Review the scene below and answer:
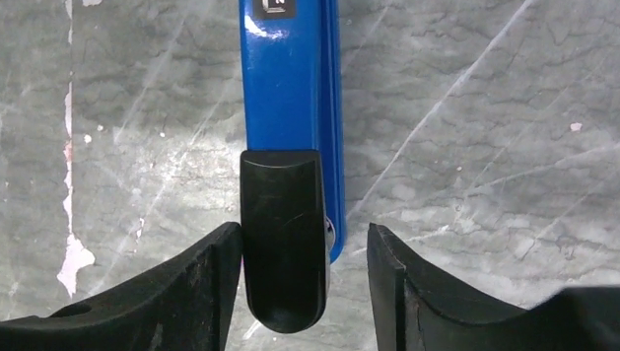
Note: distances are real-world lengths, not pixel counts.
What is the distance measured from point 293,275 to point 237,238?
0.023 m

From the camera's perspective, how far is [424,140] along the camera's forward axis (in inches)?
7.05

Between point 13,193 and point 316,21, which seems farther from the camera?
point 13,193

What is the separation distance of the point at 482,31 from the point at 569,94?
0.142 ft

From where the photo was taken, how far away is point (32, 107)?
194 millimetres

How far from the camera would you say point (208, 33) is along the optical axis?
0.572 ft

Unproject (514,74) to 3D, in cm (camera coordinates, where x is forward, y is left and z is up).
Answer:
(16.6, -8.0, 4.0)

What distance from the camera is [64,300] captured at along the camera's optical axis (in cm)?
23.2

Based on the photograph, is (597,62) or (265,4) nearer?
(265,4)

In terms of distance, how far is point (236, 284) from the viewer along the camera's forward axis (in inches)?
5.79

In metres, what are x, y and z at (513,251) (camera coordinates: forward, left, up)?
(0.192, -0.093, -0.035)

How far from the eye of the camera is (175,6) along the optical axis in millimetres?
172

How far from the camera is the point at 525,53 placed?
0.534 ft

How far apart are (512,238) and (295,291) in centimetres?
10.8

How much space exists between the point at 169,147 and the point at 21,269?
0.378 ft

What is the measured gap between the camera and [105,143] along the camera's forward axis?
0.644 feet

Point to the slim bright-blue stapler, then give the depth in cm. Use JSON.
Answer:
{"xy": [292, 76], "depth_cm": 13.1}
